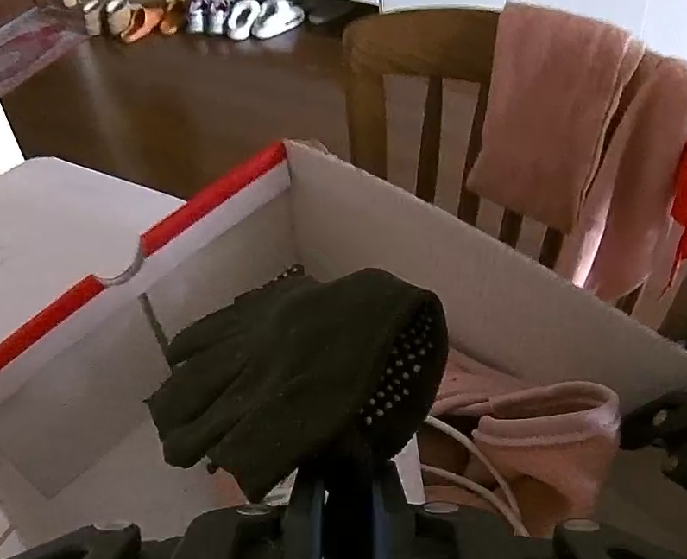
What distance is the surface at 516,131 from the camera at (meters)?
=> ~0.605 meters
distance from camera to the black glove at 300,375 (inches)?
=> ~4.8 inches
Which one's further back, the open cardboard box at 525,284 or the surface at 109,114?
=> The surface at 109,114
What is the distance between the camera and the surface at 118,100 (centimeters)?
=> ~206.7 centimeters
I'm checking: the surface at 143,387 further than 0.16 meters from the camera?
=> Yes
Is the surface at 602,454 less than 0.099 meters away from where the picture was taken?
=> No
